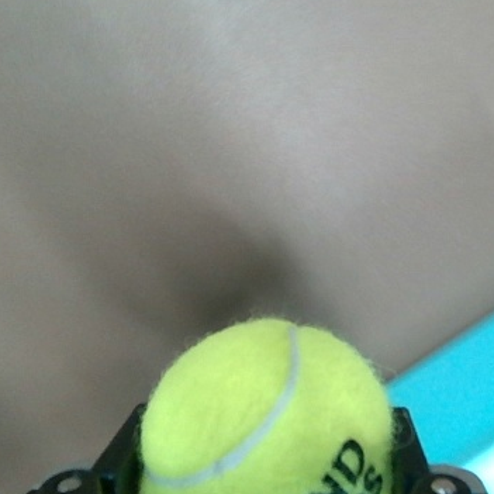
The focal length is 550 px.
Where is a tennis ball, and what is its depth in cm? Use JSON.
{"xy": [266, 428], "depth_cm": 11.3}
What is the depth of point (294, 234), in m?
0.282
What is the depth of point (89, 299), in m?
0.273
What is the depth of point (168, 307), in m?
0.280
